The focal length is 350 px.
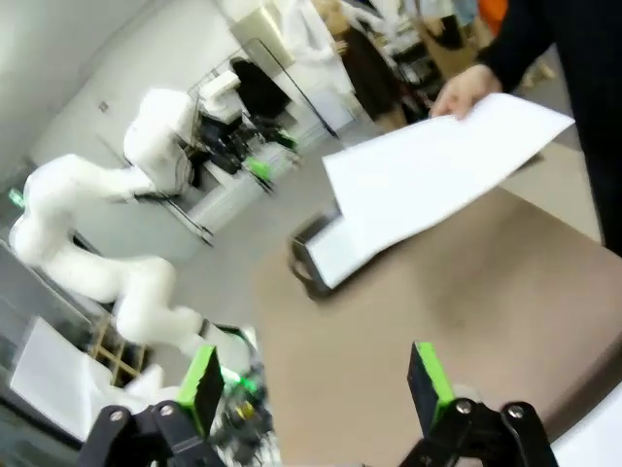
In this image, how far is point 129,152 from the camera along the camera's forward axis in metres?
0.601

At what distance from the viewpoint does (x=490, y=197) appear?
61.2 cm

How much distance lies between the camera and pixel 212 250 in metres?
4.192

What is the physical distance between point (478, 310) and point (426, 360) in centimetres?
41.3

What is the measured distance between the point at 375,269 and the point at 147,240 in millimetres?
4665

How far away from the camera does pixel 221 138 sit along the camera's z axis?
607mm

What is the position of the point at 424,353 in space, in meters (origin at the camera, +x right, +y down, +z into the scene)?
(0.042, 0.041, 0.123)

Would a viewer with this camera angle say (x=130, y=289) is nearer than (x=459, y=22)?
Yes

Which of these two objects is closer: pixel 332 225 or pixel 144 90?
pixel 332 225

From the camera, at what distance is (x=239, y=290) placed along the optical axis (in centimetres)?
301.8

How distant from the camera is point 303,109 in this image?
4.243m

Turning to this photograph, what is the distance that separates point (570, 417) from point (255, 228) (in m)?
3.641

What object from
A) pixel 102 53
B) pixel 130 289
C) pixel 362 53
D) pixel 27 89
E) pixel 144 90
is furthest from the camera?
pixel 144 90

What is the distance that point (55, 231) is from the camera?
66.8 centimetres

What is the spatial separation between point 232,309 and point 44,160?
3.678 meters

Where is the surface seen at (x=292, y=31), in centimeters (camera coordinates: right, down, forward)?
(-12.5, -128.4, 184.6)

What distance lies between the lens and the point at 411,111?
2.930 metres

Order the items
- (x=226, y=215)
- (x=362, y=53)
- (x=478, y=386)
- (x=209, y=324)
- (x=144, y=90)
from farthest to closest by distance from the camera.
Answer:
(x=226, y=215)
(x=144, y=90)
(x=362, y=53)
(x=209, y=324)
(x=478, y=386)

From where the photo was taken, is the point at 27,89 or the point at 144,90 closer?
the point at 27,89

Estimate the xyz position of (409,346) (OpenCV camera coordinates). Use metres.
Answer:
(0.149, 0.157, 0.510)

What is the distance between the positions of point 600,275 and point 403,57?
279.8 cm

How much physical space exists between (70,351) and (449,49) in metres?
2.249

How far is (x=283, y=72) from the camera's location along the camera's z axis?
3993mm
